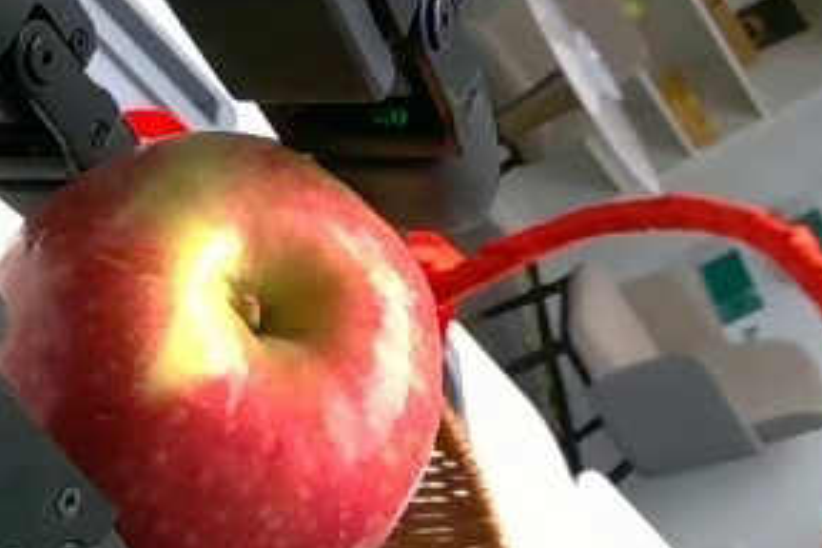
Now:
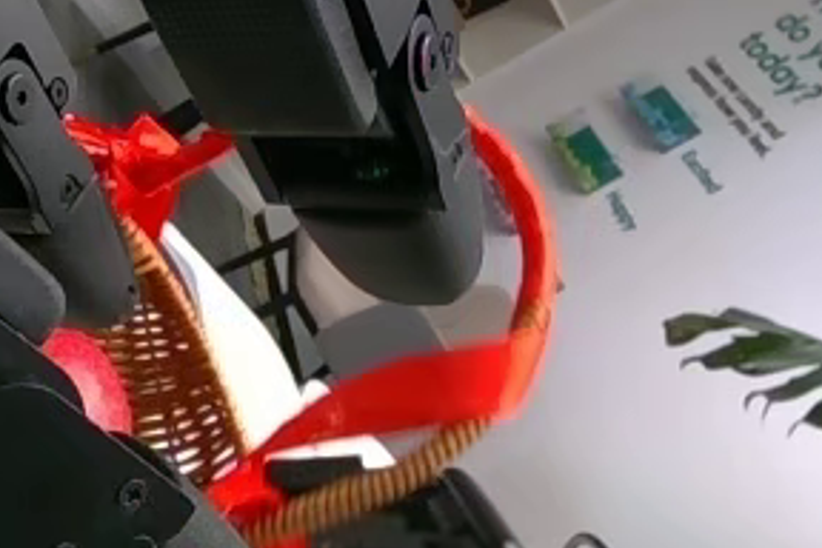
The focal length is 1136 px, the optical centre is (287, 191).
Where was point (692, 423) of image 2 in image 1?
out of view
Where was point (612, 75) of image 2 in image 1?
out of view
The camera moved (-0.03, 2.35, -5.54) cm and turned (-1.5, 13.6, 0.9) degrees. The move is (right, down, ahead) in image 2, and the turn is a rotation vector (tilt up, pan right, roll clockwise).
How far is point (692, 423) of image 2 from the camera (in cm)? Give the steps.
Match in image 1: out of view, so can't triangulate
Estimated depth ≈ 300.6 cm
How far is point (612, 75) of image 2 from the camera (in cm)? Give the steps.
Match in image 1: out of view, so can't triangulate
Estimated depth ≈ 398.3 cm
